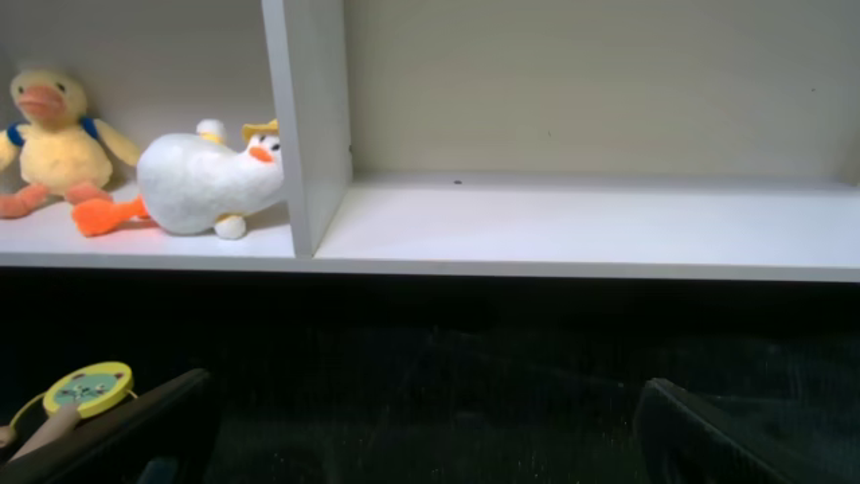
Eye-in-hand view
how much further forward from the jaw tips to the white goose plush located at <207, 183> 8.9 inches
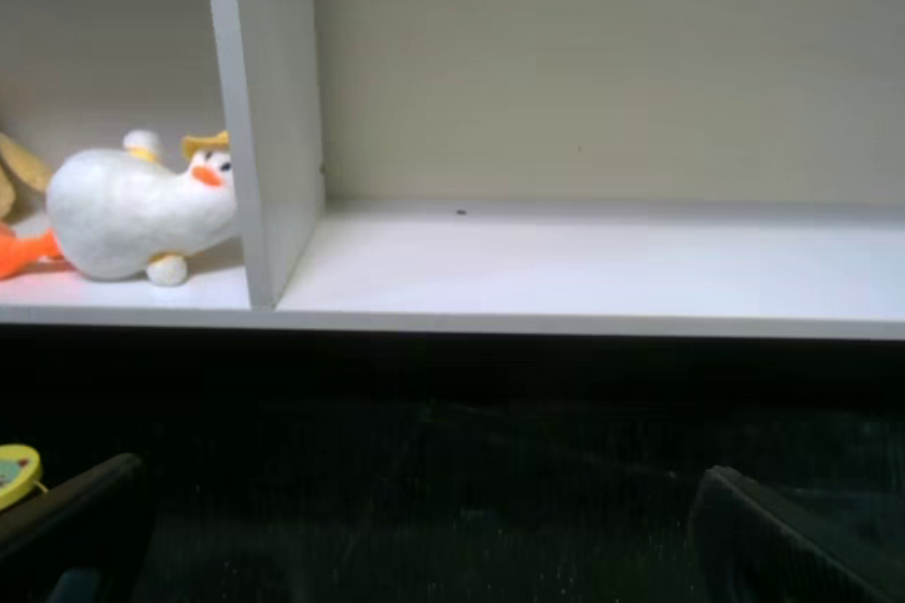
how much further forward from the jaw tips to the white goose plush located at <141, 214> 8.9 inches
